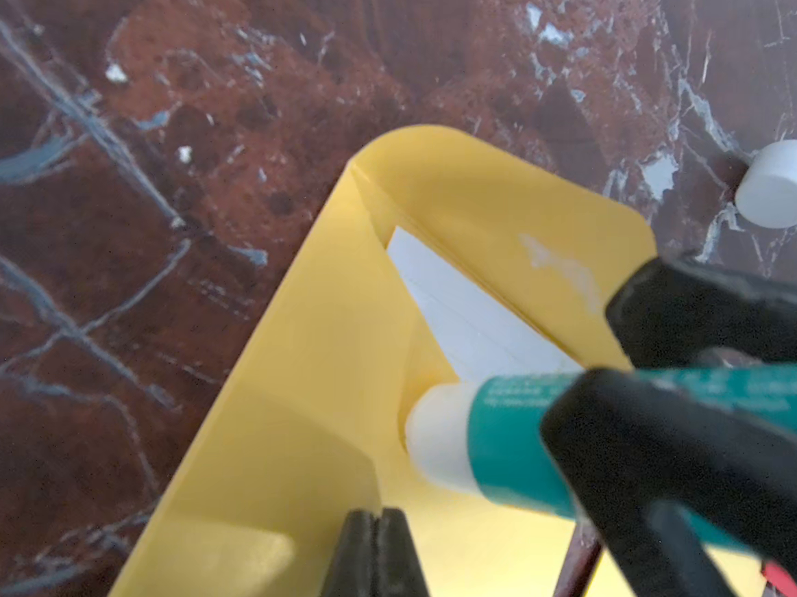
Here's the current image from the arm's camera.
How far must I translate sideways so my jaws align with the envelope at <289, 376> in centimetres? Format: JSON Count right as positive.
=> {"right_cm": -1.7}
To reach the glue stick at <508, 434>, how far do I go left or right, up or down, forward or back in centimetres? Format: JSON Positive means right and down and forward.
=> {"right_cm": 2.3, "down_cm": -2.9, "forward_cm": -0.3}
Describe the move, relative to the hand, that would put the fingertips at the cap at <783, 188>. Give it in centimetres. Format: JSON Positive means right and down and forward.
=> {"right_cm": 15.0, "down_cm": -3.8, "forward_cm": 10.1}
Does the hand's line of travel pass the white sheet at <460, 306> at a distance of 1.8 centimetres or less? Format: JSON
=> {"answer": false}
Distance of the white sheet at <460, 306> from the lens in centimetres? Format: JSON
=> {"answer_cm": 11.3}
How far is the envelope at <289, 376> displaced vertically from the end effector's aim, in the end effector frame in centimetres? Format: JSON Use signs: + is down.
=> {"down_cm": -3.0}
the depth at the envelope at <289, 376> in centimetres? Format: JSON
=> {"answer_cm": 9.0}
